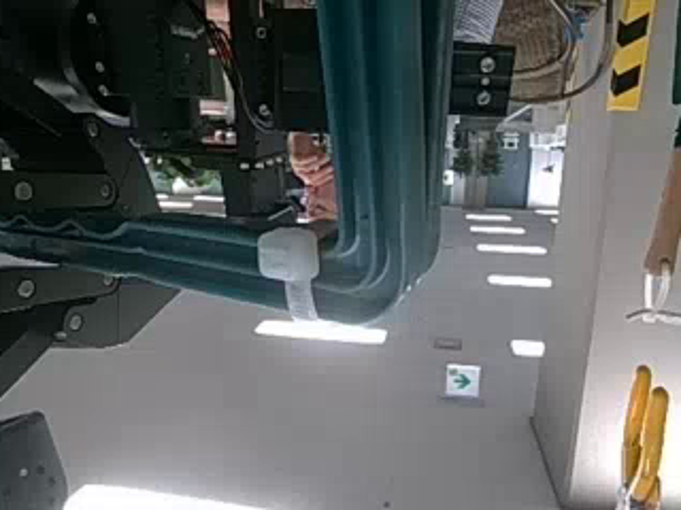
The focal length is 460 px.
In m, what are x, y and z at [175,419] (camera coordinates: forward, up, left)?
(2.912, -1.026, 1.016)

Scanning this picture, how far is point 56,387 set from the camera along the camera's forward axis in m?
3.297

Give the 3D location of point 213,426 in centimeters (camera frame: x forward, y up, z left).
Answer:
(283.0, -104.0, 76.1)

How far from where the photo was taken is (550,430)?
7.589 feet

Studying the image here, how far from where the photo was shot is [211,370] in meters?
3.375

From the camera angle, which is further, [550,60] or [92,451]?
[92,451]

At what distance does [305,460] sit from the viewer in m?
2.516

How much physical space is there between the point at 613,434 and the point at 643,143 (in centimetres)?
124.8

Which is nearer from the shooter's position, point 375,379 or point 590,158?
point 590,158

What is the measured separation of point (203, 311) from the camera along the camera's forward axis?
425.7 centimetres

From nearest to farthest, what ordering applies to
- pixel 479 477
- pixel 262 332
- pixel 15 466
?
1. pixel 15 466
2. pixel 479 477
3. pixel 262 332

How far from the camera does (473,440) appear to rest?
8.374ft

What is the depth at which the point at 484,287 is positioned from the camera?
14.485 ft

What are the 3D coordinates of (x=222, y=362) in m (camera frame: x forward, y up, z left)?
(3.483, -0.802, 0.870)

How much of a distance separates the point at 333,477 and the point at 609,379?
4.697ft

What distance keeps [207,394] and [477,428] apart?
1.760m

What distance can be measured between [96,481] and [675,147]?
116.31 inches

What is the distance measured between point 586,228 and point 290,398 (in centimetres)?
205.1

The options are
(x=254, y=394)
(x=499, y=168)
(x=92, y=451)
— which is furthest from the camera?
(x=499, y=168)

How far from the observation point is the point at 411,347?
350.2 cm

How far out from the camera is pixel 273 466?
249.2 cm

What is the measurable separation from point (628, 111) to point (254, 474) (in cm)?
242.8
